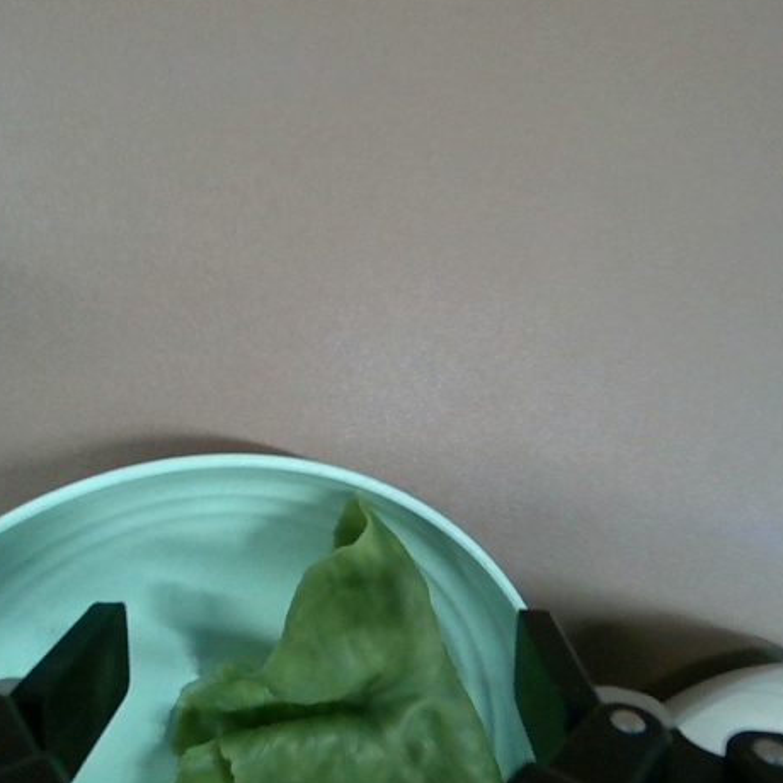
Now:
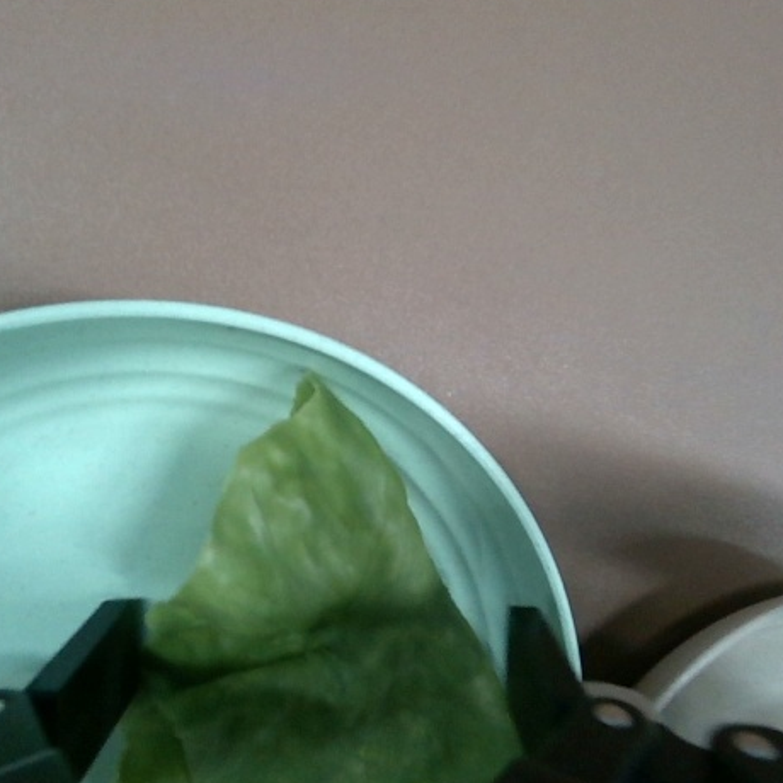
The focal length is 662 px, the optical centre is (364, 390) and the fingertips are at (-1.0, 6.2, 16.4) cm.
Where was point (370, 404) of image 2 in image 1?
[400, 521]
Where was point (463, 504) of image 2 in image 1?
[469, 589]
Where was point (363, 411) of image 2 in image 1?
[394, 526]
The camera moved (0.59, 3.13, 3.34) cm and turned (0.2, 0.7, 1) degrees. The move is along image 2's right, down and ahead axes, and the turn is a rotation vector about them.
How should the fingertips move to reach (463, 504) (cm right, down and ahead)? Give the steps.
Same point in image 1: (469, 589)
Lens distortion: small
With the camera's turn undone = (469, 589) rotated by (-0.2, -0.7, -1) degrees = (464, 589)
Shift in y = 589 - 504 = 85 px
Pixels from centre = 589 - 390 = 199 px
Depth = (focal length × move down - pixels from centre × move ahead) / shift = (662 × 3.13 - 199 × 3.34) / 85 = (2072.06 - 664.66) / 85 = 1407.4 / 85 = 16.6 cm
Right of the camera = (x - centre x) × depth / focal length = (463 - 364) × 16.6 / 662 = 2.5 cm
Down from the camera = (y - centre y) × depth / focal length = (504 - 390) × 16.6 / 662 = 2.9 cm
From the fingertips = (right, down, depth) - fingertips = (2.5, 2.9, 16.6) - (-1.0, 6.2, 16.4) = (3.5, -3.3, 0.2) cm
Would closing now pinch that exact spot? no
